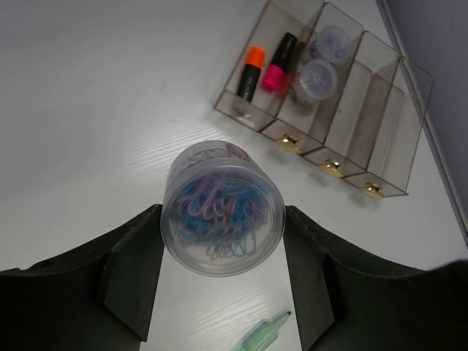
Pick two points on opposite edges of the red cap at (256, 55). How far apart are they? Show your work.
True span ≈ 3.1 cm
Opposite edges: (253, 65), (259, 47)
Span in the image = √((259 − 253)² + (65 − 47)²) = 19 px
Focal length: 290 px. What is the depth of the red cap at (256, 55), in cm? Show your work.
Distance = focal length × true span ÷ span in the image = 290 × 3.1 ÷ 19 = 47.3 cm
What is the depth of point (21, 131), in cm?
34.8
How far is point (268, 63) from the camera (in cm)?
46.6
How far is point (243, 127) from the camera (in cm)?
44.0
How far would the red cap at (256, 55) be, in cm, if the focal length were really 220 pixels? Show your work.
Distance = focal length × true span ÷ span in the image = 220 × 3.1 ÷ 19 = 35.9 cm
